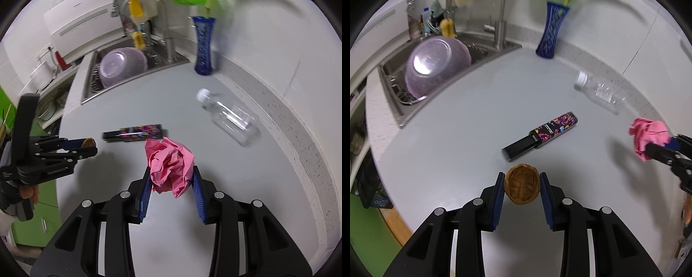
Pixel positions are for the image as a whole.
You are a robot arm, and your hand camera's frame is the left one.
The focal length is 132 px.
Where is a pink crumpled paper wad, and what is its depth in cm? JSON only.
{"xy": [169, 164], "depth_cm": 11.5}
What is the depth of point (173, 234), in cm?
15.9
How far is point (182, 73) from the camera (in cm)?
36.0
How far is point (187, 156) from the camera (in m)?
0.117
